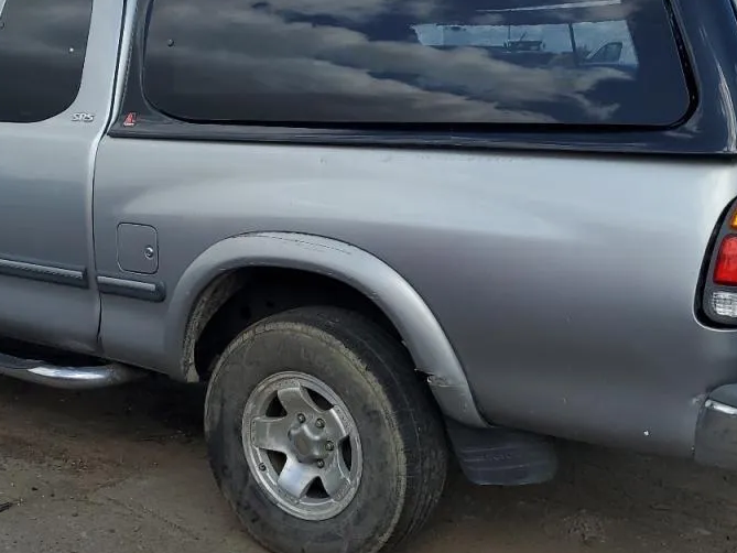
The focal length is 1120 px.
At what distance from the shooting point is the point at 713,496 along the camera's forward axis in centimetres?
438

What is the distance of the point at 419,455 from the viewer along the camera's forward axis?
3.44 meters

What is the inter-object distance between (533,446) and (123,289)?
1.54 metres

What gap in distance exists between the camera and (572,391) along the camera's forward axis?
3.15 m

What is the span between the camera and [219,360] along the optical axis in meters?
3.84

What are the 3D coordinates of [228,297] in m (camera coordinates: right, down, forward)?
(-0.49, 0.08, 3.90)

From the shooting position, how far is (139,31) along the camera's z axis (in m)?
4.08

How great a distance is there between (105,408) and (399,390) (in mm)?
2281

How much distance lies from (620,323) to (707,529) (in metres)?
1.47

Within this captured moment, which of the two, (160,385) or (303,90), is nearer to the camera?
(303,90)

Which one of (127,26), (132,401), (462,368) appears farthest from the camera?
(132,401)

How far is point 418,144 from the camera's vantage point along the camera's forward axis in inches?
130

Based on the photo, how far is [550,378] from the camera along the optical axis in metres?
3.16

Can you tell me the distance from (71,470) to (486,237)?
2233mm

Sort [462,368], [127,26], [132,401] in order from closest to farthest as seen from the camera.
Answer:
[462,368] → [127,26] → [132,401]

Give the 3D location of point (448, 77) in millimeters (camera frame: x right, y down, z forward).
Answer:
(235, -586, 3334)

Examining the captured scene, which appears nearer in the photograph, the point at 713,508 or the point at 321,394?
the point at 321,394

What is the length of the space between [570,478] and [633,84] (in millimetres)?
1985

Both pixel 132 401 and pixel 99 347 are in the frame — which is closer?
pixel 99 347

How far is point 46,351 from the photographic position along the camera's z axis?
4756 mm

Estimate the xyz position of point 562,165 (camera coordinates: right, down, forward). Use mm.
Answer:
(518, -297, 3058)

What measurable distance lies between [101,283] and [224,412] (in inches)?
27.0

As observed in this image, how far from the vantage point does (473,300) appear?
3.19 m
